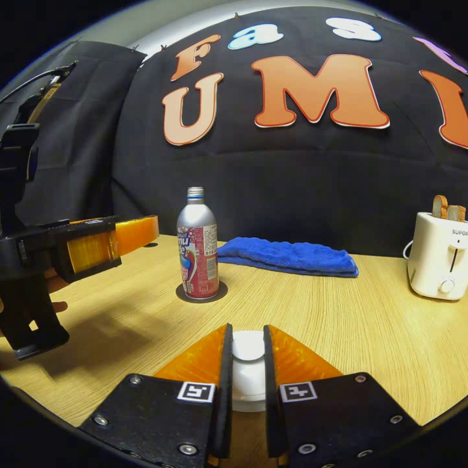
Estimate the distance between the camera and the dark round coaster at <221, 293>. ~36.8 centimeters
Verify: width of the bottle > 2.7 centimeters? Yes
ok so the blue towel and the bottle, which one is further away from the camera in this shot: The blue towel
